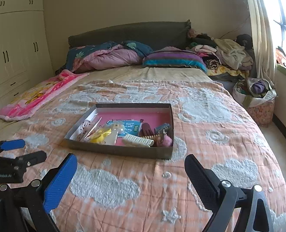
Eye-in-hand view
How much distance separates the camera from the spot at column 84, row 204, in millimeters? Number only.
209

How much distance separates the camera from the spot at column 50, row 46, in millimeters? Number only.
2120

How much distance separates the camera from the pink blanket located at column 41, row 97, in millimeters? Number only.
727

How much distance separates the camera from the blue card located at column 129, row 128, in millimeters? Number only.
419

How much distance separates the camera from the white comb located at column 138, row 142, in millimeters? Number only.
312

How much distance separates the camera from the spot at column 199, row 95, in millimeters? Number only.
617

